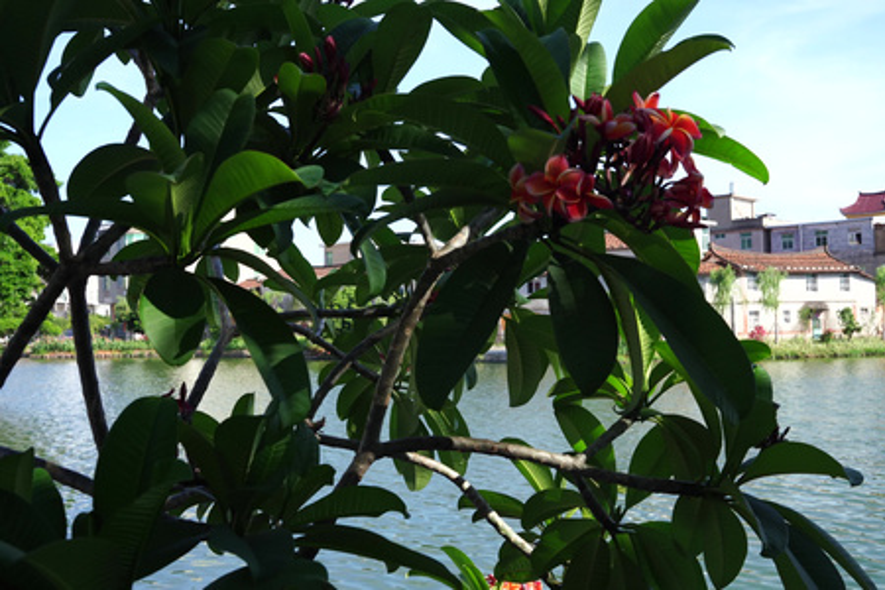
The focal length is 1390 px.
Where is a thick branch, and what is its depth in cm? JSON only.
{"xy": [541, 457], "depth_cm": 219.8}
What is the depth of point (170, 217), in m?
1.755
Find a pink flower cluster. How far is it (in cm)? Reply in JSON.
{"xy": [618, 168], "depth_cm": 179.2}
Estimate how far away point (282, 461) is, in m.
1.864
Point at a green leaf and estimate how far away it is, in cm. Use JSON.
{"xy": [465, 319], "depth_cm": 183.2}
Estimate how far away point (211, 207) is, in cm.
175.4
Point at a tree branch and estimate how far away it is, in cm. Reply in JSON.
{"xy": [87, 360], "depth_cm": 213.1}
